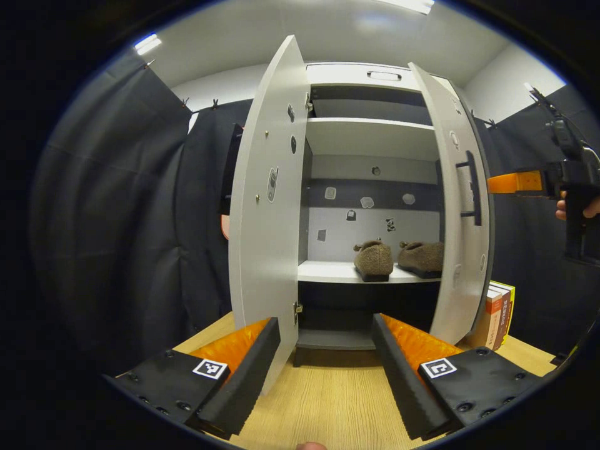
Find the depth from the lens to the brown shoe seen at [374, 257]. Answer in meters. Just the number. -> 0.406
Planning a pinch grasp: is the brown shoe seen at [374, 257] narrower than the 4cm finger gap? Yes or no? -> No.
